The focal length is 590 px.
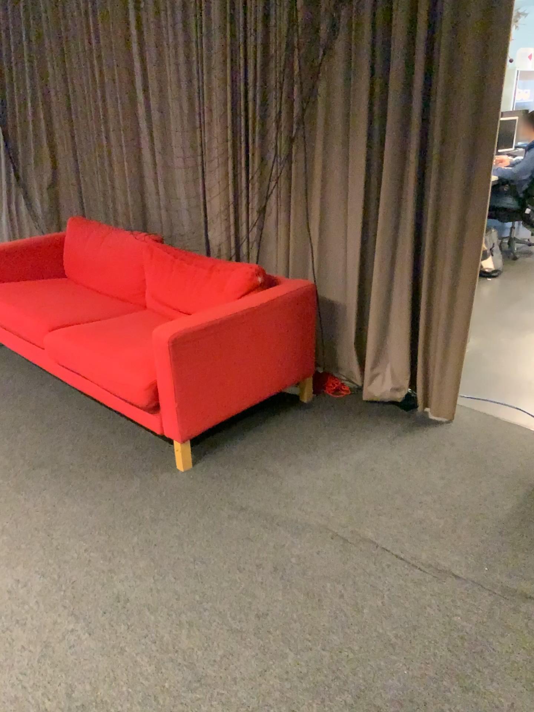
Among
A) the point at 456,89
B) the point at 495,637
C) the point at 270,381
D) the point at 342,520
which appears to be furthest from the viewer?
the point at 270,381

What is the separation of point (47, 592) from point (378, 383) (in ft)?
5.82

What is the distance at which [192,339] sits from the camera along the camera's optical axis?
2.39m

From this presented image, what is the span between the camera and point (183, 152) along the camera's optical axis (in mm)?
3549

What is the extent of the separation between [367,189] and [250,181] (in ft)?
2.27

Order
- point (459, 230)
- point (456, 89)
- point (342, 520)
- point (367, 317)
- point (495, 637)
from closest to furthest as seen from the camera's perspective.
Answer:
point (495, 637) → point (342, 520) → point (456, 89) → point (459, 230) → point (367, 317)

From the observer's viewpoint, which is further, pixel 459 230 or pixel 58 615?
pixel 459 230

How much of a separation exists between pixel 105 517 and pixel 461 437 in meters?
1.60

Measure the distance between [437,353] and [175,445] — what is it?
4.12 ft

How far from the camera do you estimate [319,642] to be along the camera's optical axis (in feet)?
5.63

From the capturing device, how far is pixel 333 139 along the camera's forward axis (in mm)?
2775

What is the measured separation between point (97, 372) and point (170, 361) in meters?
0.46

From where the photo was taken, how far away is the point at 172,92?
11.4 feet

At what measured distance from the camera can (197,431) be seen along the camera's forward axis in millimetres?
2547

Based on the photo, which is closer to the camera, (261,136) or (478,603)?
(478,603)

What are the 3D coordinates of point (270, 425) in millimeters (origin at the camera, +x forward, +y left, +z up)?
(2852, -19, -371)

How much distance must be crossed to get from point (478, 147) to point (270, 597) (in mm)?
1887

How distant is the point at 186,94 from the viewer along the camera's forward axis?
3389mm

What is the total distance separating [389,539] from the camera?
2.11 m

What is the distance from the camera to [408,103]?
2.52 metres

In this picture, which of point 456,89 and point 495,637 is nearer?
point 495,637

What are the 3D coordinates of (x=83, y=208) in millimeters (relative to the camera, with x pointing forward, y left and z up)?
(4457, 1367, 1046)

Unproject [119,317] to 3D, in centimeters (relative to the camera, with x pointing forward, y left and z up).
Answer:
(316, 78, 17)
